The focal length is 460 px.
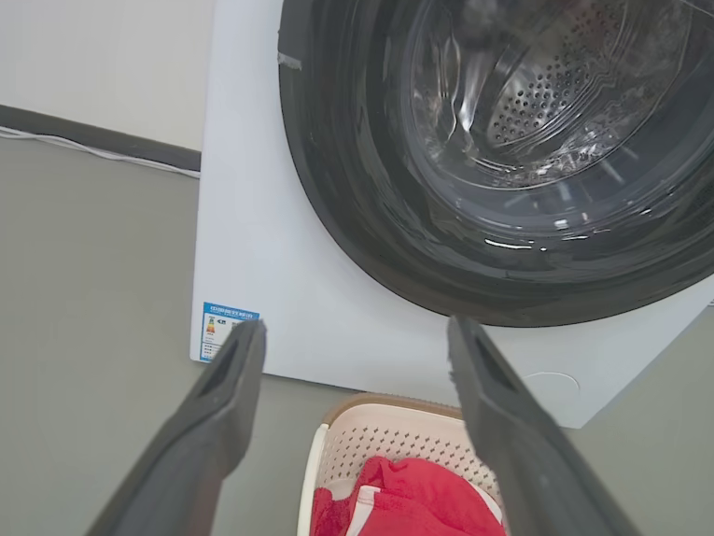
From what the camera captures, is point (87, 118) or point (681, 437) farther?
point (87, 118)

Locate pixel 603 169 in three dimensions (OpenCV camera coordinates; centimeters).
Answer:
(24.9, -10.0, 45.6)

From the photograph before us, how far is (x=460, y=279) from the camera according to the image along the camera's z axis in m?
0.484

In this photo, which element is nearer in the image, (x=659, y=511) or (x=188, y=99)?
(x=659, y=511)

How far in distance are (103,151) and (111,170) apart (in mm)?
92

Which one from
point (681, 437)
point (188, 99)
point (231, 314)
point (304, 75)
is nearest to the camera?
point (304, 75)

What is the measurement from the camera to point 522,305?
1.624 ft

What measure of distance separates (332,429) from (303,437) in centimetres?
12.0

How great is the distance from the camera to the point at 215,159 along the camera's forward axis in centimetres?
44.0

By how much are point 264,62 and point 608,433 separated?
725 millimetres

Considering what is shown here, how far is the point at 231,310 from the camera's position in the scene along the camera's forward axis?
0.561m

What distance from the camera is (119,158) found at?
3.315 feet

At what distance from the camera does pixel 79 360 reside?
60.0cm

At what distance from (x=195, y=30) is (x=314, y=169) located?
675 mm

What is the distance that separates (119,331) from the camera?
0.651 meters

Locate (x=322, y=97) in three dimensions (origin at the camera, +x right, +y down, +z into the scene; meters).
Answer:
(-0.030, -0.144, 0.383)

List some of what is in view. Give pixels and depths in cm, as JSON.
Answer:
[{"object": "laundry basket", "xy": [391, 418], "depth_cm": 51.6}]

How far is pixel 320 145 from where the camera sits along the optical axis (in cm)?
40.6
